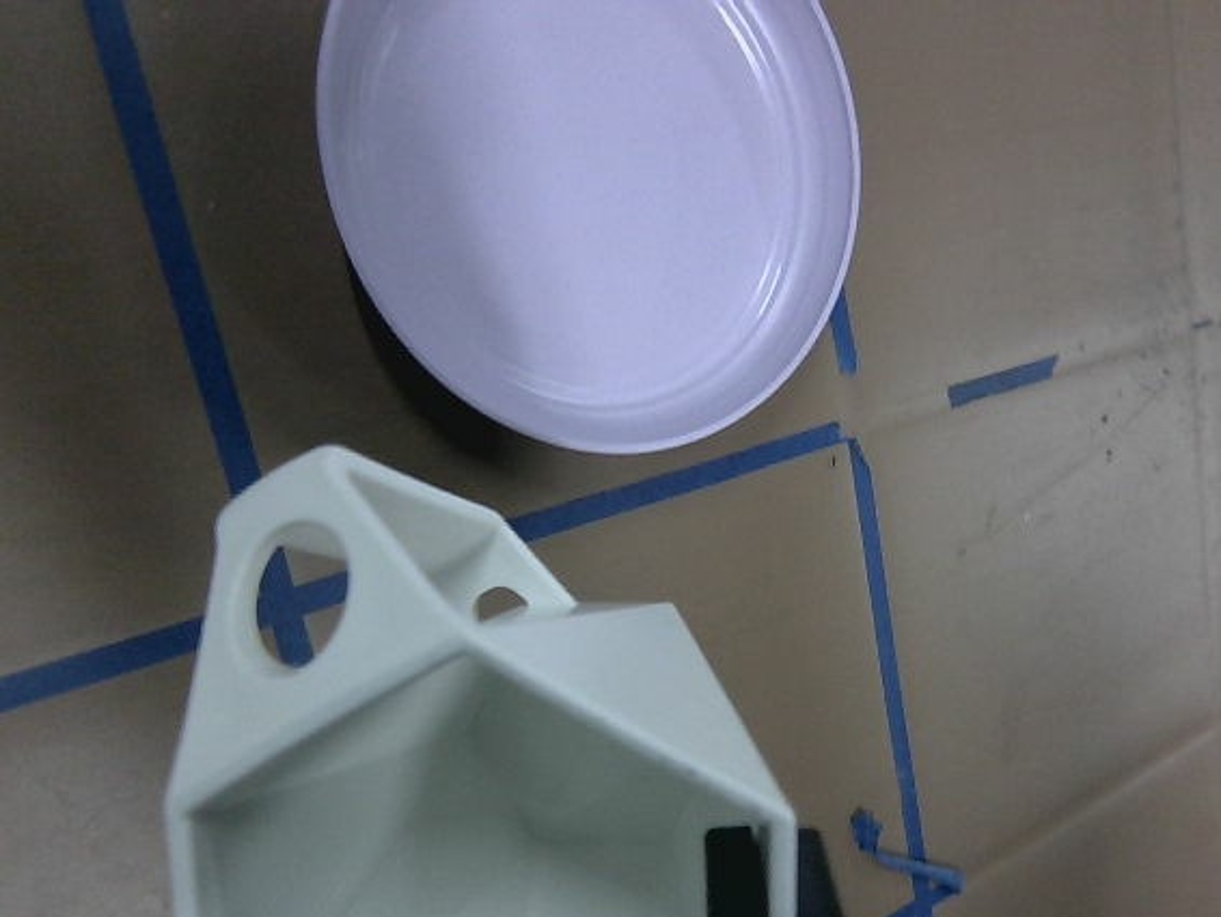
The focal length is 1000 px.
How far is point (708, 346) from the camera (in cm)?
38.4
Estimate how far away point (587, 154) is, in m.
0.351
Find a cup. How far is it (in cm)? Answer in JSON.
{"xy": [462, 820], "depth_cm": 21.9}
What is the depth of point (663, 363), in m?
0.376
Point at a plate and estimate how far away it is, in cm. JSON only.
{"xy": [585, 206], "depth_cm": 35.3}
